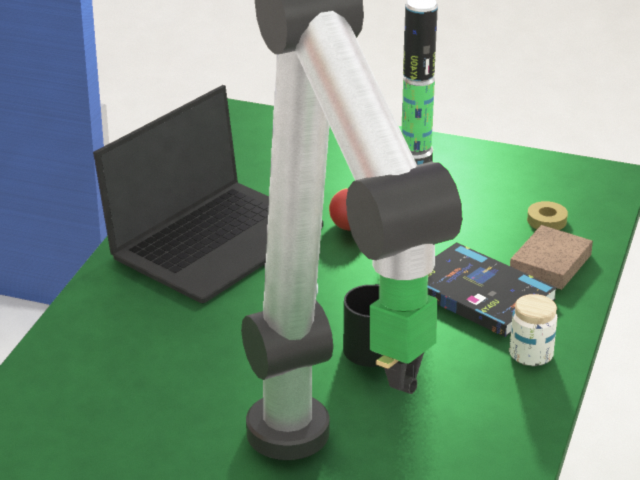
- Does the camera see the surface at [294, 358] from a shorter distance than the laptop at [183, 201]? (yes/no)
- yes
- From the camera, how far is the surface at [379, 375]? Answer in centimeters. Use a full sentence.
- From where the picture was taken, the surface at [379, 375] is about 244 centimeters away.
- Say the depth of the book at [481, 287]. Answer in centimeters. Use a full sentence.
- The estimated depth of the book at [481, 287] from the camera is 260 centimeters.
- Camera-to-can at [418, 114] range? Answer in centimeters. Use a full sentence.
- The can at [418, 114] lies at roughly 266 centimeters from the camera.
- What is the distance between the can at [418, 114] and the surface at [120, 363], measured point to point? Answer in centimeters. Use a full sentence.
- As the crow flies, the can at [418, 114] to the surface at [120, 363] is 65 centimeters.
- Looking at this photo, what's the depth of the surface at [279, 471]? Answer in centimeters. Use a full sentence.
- The surface at [279, 471] has a depth from the camera of 225 centimeters.
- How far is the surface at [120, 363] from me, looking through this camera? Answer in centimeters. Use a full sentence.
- From the look of it, the surface at [120, 363] is 246 centimeters from the camera.
